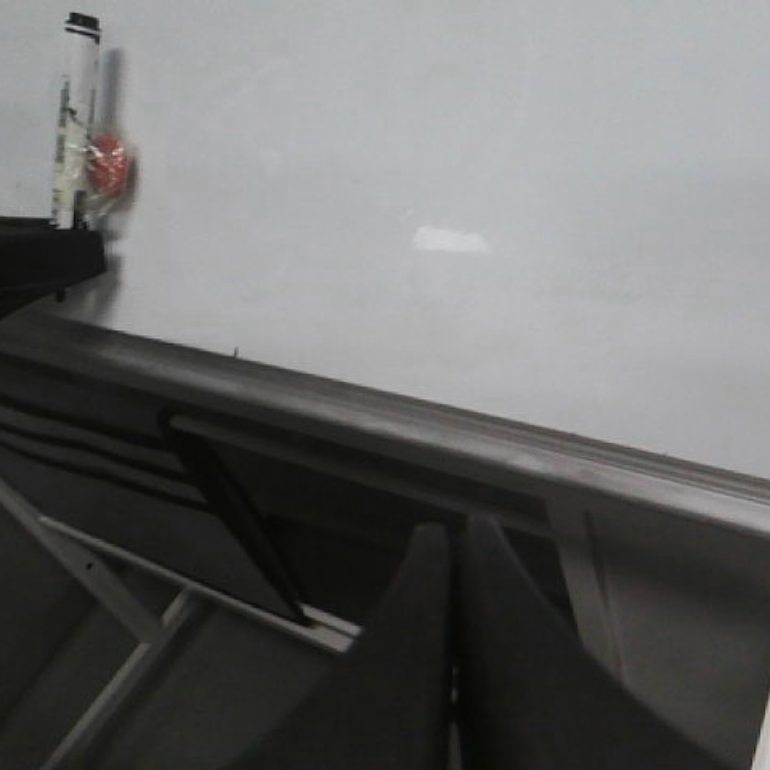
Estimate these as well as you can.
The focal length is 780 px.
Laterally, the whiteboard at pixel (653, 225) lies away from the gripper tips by 2.7 in to the right.
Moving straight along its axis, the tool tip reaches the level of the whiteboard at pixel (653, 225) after 6.5 in.
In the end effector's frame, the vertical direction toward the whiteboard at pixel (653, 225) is up.
